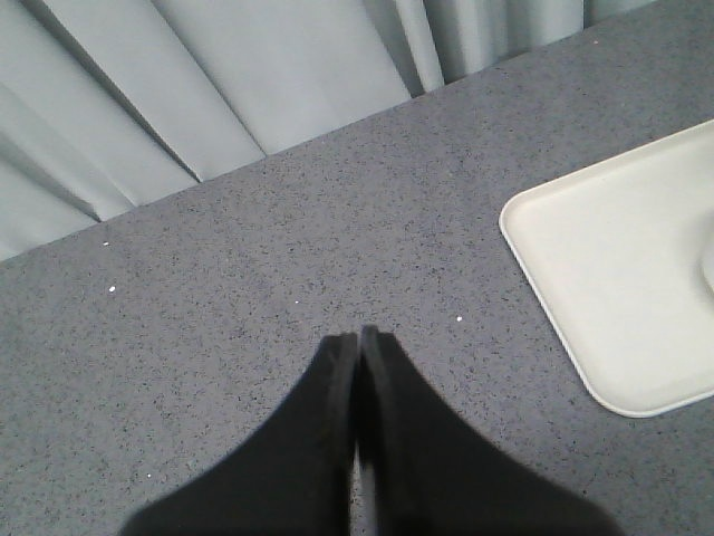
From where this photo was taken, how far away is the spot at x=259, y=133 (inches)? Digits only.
25.8
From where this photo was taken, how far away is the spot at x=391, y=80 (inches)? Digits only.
24.9
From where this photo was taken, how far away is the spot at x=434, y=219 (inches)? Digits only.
21.1
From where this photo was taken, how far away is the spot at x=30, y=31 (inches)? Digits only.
19.8
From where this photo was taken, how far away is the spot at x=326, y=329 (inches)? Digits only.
19.7
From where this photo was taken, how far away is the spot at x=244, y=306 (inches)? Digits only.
21.5
